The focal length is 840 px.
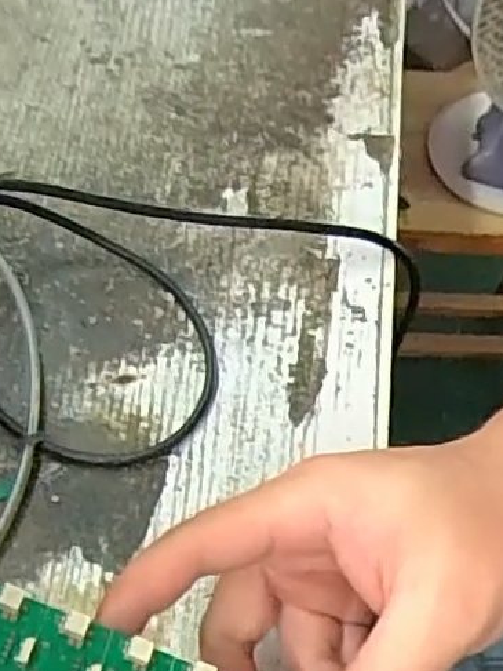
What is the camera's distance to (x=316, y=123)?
1.439ft

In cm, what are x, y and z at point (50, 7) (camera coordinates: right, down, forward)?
(-11.2, -18.0, 47.6)

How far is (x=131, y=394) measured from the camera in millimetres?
350

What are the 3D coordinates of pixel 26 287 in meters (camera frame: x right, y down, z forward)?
(-0.101, -0.022, 0.376)

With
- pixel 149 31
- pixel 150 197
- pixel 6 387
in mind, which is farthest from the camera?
pixel 149 31

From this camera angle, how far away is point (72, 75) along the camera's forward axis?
17.58 inches

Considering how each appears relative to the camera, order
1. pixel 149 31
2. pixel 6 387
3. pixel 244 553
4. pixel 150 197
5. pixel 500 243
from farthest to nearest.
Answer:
pixel 500 243
pixel 149 31
pixel 150 197
pixel 6 387
pixel 244 553

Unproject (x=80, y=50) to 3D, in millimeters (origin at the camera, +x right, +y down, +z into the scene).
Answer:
(-91, -150, 457)

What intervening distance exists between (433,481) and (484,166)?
63.5cm

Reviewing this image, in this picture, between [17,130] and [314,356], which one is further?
[17,130]

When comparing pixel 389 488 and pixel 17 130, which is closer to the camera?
pixel 389 488

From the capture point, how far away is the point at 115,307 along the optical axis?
37.3cm

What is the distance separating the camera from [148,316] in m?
0.37

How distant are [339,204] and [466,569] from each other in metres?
0.22

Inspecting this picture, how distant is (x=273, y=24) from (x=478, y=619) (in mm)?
354

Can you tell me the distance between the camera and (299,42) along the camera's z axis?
46.8 cm

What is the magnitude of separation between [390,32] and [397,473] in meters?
0.31

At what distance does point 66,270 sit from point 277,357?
105 mm

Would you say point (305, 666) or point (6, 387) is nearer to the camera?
point (305, 666)

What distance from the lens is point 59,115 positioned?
43.2 cm

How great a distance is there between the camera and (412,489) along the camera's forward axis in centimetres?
24.4

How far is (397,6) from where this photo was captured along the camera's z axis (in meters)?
0.49

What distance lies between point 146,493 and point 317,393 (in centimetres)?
8.5
